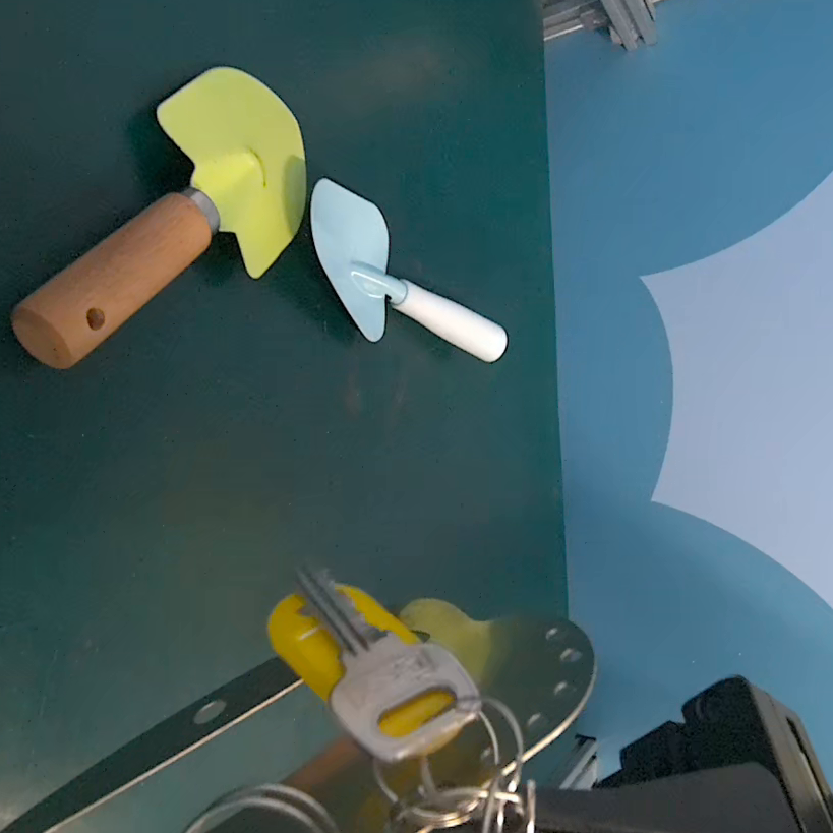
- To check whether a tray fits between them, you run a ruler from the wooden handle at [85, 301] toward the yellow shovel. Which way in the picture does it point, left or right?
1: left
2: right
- 2
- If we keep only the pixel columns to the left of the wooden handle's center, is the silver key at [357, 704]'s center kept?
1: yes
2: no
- 2
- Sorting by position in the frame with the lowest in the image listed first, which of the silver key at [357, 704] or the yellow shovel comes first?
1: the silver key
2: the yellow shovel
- 1
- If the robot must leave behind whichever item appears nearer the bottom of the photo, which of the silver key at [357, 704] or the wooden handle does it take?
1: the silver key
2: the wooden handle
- 2
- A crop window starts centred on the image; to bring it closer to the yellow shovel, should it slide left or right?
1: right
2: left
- 2
